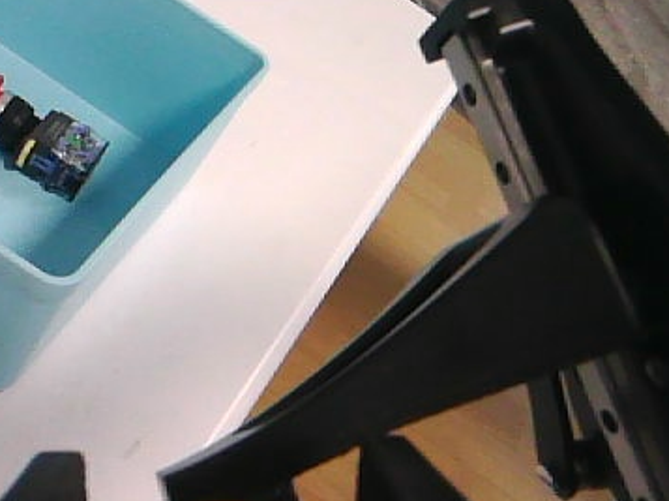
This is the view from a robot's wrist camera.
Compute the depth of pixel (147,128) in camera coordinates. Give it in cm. Roughly 59.3 cm
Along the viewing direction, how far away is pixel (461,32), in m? Roughly 0.178 m
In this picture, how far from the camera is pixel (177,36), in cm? Roughly 55.4 cm
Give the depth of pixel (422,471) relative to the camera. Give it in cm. Roughly 10.0 cm
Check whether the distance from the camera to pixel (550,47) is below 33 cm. Yes
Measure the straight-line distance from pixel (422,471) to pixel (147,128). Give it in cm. Roughly 52.0 cm
